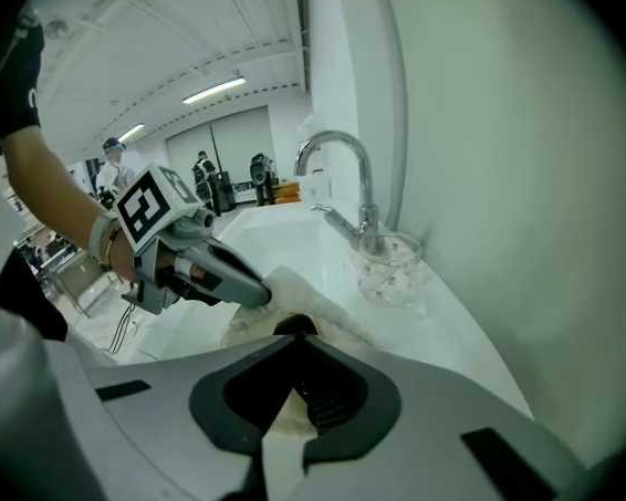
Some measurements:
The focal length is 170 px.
[request] From the viewpoint of this shot, is the cloth at x=302, y=291 under 9.2 cm away?
[reply] no
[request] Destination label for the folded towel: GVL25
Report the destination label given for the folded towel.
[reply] The destination label for the folded towel is GVL25.
[request] Range to pixel x=198, y=218? Report lengths in cm. Just the number.
[reply] 16.9
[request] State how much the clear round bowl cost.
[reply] Can't tell from the photo
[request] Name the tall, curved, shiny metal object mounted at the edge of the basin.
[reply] A faucet
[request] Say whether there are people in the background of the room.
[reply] Yes, there are
[request] Between the cloth at x=302, y=291 and pixel x=198, y=218, what's the distance? Report lengths in cm. Just the number.
[reply] 14.9
[request] Between pixel x=183, y=131 and pixel x=331, y=286, what's the distance? Report lengths in cm. Just the number.
[reply] 626.0
